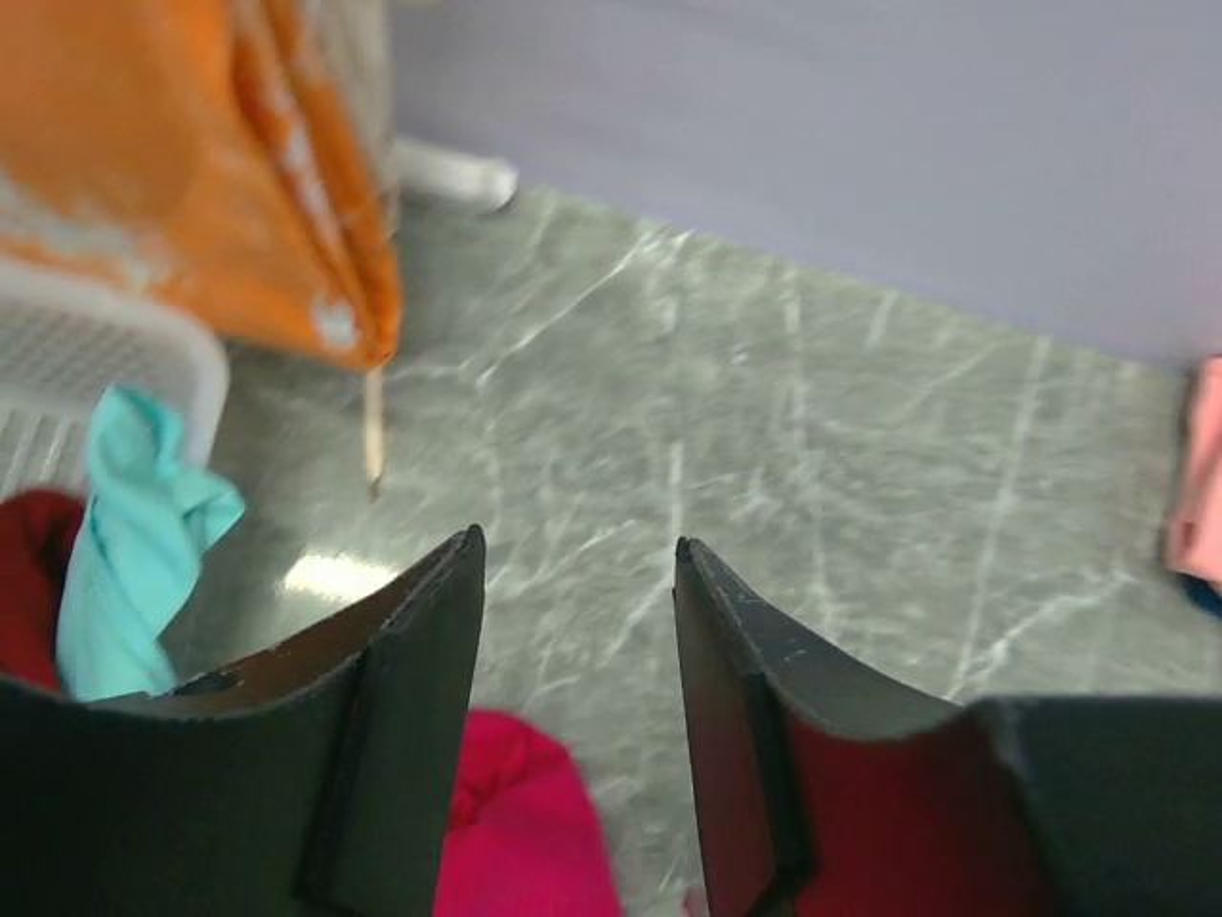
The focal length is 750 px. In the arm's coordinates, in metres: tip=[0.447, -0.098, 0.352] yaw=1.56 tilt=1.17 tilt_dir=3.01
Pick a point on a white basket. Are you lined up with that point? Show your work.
White basket: pixel (73, 335)
Where the gripper would land if it went straight down: (447, 630)
Offset right in the picture ≈ -0.201 m
Offset up in the picture ≈ 0.136 m
Picture right, in the arm's axes = (cos(yaw), sin(yaw)) = (cos(1.56), sin(1.56)) = (0.011, 1.000)
Picture up, in the arm's axes = (-sin(yaw), cos(yaw)) = (-1.000, 0.011)
Move = offset right * picture right + offset up * picture up = -0.201 * (0.011, 1.000) + 0.136 * (-1.000, 0.011) = (-0.138, -0.200) m
New position = tip + move = (0.447, -0.098) + (-0.138, -0.200) = (0.309, -0.298) m
Length of the move = sqrt((-0.138)^2 + (-0.200)^2) = 0.243 m
Lined up (within 0.02 m)? 0.243 >= 0.02, so no
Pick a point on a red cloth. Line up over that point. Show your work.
Red cloth: pixel (524, 835)
Where the gripper would land if it went straight down: (447, 630)
Offset right in the picture ≈ 0.041 m
Offset up in the picture ≈ -0.106 m
Picture right, in the arm's axes = (cos(yaw), sin(yaw)) = (cos(1.56), sin(1.56)) = (0.011, 1.000)
Picture up, in the arm's axes = (-sin(yaw), cos(yaw)) = (-1.000, 0.011)
Move = offset right * picture right + offset up * picture up = 0.041 * (0.011, 1.000) + (-0.106) * (-1.000, 0.011) = (0.106, 0.040) m
New position = tip + move = (0.447, -0.098) + (0.106, 0.040) = (0.553, -0.058) m
Length of the move = sqrt(0.106^2 + 0.040^2) = 0.113 m
Lined up before moving (within 0.02 m)? 0.113 >= 0.02, so no
